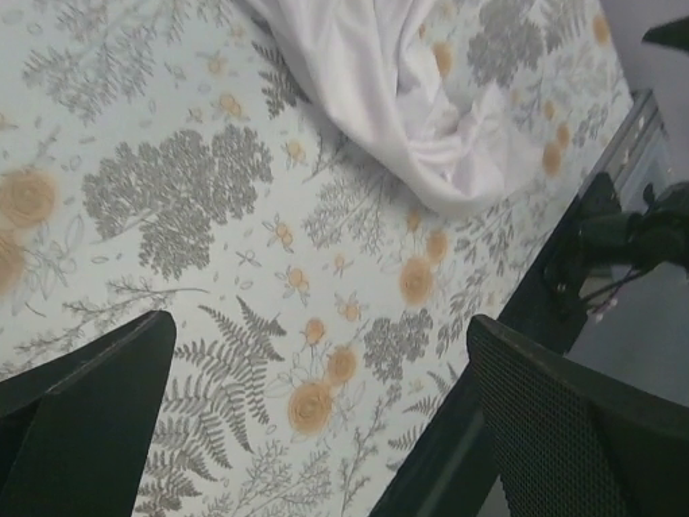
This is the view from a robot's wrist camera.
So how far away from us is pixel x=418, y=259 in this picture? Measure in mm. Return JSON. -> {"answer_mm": 473}
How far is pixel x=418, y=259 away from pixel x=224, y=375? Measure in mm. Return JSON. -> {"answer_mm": 205}
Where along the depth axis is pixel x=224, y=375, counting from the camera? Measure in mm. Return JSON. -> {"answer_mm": 353}
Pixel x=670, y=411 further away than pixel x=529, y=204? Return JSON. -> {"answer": false}
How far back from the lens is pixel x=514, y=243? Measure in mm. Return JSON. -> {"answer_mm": 566}
